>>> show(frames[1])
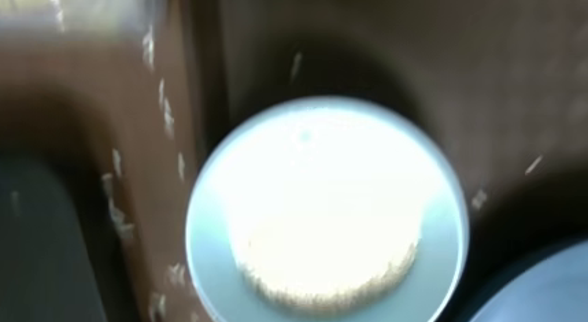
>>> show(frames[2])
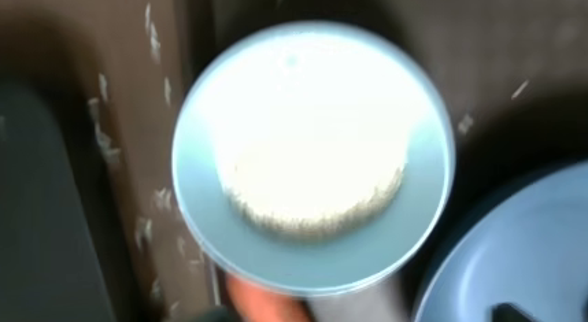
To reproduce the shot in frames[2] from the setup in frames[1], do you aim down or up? down
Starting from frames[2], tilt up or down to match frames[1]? up
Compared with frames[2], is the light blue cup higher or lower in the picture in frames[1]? lower
